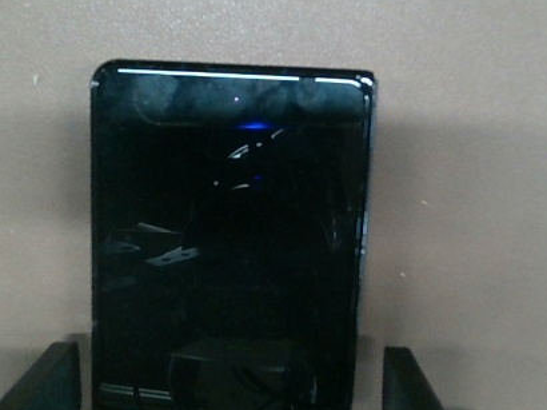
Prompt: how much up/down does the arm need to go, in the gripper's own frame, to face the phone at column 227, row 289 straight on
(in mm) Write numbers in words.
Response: Thirty-three millimetres up.

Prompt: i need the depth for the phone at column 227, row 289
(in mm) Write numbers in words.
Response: One hundred thirty-two millimetres.

